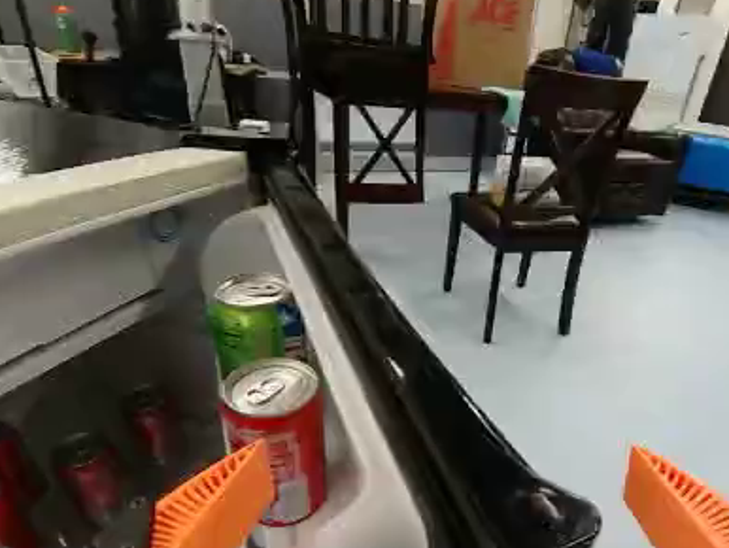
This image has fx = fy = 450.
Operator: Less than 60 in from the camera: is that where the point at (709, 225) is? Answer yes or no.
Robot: no
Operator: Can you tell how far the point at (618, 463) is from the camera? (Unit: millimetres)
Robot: 1054
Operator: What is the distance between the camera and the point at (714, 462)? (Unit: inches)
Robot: 41.1
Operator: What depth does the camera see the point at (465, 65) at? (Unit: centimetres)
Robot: 247.5
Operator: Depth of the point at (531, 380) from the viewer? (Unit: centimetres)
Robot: 139.9
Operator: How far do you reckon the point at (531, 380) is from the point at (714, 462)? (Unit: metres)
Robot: 0.582
